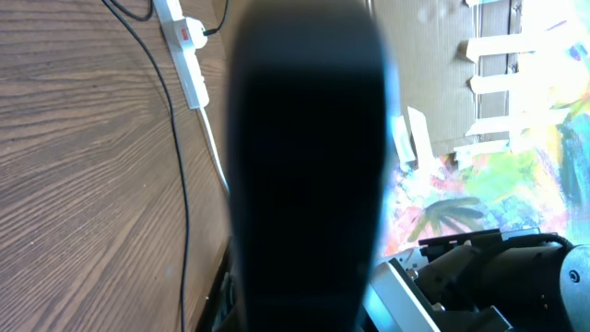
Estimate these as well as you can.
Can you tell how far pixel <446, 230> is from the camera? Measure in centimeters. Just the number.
118.0
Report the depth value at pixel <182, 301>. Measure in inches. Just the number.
15.2
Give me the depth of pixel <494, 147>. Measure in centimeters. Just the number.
103.8
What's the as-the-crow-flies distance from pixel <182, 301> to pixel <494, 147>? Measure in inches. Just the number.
43.0
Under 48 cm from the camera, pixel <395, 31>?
no
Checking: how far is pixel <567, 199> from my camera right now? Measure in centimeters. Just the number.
110.4
